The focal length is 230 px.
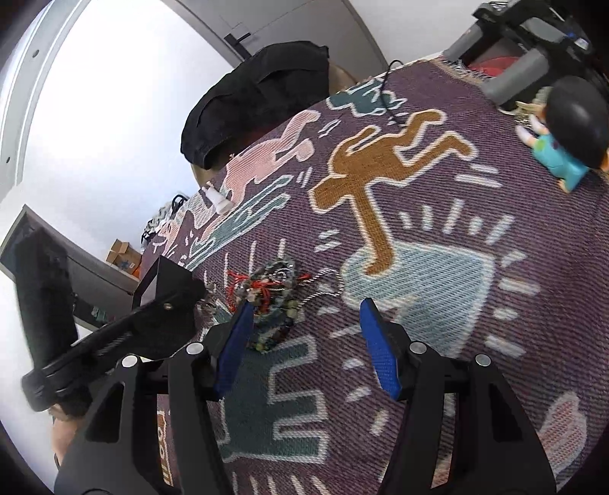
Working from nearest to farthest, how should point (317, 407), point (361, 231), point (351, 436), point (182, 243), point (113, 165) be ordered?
1. point (351, 436)
2. point (317, 407)
3. point (361, 231)
4. point (182, 243)
5. point (113, 165)

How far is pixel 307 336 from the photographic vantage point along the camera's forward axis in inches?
6.80

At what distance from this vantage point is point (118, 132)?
4.046ft

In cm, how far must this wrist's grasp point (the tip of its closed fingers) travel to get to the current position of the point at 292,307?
6.5

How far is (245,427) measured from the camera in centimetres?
15.2

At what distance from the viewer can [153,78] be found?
1043mm

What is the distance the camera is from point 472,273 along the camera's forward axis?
0.404 ft

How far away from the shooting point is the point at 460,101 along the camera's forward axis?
0.195m

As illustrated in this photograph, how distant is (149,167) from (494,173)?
208.4 cm

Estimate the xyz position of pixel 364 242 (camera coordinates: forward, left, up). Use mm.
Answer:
(187, -48, 1)

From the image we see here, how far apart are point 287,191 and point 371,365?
0.222m

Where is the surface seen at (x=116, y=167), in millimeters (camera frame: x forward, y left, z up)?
(1436, 1613, 649)

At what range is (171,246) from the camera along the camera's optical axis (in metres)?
0.462

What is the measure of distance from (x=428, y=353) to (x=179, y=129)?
1.862 metres

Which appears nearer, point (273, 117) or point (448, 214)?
point (448, 214)

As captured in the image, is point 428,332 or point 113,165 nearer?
point 428,332

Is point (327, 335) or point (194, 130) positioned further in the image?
point (194, 130)

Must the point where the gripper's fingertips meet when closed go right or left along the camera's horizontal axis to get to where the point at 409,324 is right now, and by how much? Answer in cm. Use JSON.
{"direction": "right", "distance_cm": 6.6}

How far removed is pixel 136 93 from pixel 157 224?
111.3 cm

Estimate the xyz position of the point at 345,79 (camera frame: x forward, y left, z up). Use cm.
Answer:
(46.9, -10.1, 40.6)

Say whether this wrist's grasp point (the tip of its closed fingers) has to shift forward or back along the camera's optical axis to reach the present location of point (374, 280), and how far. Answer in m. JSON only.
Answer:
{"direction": "forward", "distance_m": 0.036}

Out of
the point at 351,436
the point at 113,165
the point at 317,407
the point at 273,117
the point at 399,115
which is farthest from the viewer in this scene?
the point at 113,165

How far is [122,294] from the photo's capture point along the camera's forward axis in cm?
230.0

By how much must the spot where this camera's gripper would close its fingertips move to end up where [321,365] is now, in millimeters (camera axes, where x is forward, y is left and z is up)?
(24, -11, -52)

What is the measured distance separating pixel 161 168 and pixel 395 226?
1.973 meters

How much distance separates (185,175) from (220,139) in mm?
1431

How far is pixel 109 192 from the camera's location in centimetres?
157.9
